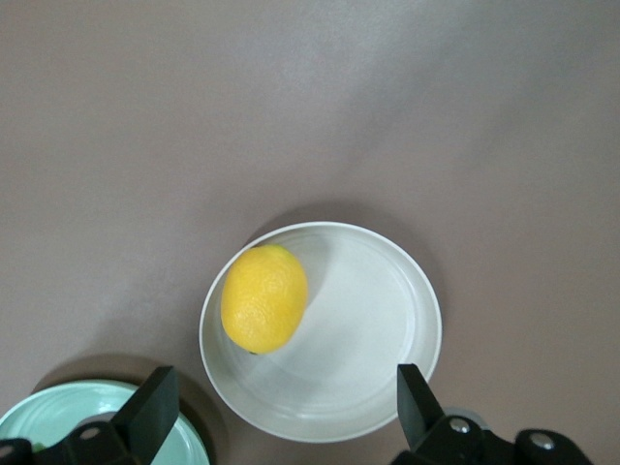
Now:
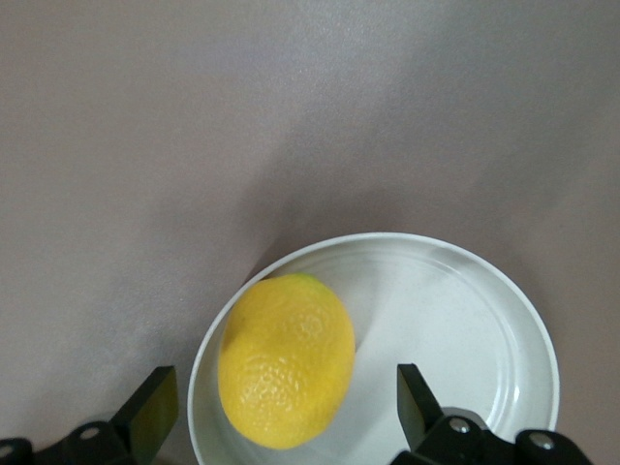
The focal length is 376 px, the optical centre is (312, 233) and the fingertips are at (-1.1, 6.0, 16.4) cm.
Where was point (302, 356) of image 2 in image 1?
[272, 292]
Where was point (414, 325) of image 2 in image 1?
[352, 285]
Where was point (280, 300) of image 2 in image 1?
[261, 259]
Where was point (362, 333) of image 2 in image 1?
[317, 288]
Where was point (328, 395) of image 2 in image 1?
[287, 317]
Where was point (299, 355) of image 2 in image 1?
[271, 291]
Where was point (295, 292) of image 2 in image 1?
[271, 254]
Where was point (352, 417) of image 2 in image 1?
[308, 344]
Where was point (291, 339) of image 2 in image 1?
[266, 282]
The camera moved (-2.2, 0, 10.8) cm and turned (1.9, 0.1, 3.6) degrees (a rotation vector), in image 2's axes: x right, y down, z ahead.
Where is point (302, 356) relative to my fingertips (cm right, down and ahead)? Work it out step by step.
In image 1: (272, 292)
Lens distortion: small
Corrected for the turn = (272, 292) rotated by (-1.9, -0.1, -3.6) degrees = (275, 307)
Disparity in y = 307 - 356 = -49 px
Pixels from centre = 307 - 233 = 74 px
Depth = (focal length × move down - pixels from centre × move ahead) / disparity = (376 × 0 - 74 × 10.8) / (-49) = (0 - 799.2) / (-49) = -799.2 / (-49) = 16.3 cm
Right of the camera = (x - centre x) × depth / focal length = (302 - 312) × 16.3 / 376 = -0.4 cm
Down from the camera = (y - centre y) × depth / focal length = (356 - 233) × 16.3 / 376 = 5.3 cm
From the fingertips = (right, down, depth) - fingertips = (-0.4, 5.3, 16.3) - (-1.1, 6.0, 16.4) = (0.7, -0.7, -0.1) cm
Between the fingers? yes
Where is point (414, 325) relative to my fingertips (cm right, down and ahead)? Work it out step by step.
In image 1: (352, 285)
Lens distortion: small
Corrected for the turn = (352, 285) rotated by (-1.9, -0.1, -3.6) degrees = (355, 295)
Disparity in x = 355 - 414 = -59 px
Pixels from centre = 355 - 312 = 43 px
Depth = (focal length × move right - pixels from centre × move ahead) / disparity = (376 × (-2.2) - 43 × 10.8) / (-59) = (-827.2 - 464.4) / (-59) = -1291.6 / (-59) = 21.9 cm
Right of the camera = (x - centre x) × depth / focal length = (414 - 312) × 21.9 / 376 = 5.9 cm
Down from the camera = (y - centre y) × depth / focal length = (325 - 233) × 21.9 / 376 = 5.4 cm
From the fingertips = (right, down, depth) - fingertips = (5.9, 5.4, 21.9) - (-1.1, 6.0, 16.4) = (7.0, -0.6, 5.5) cm
Between the fingers? no
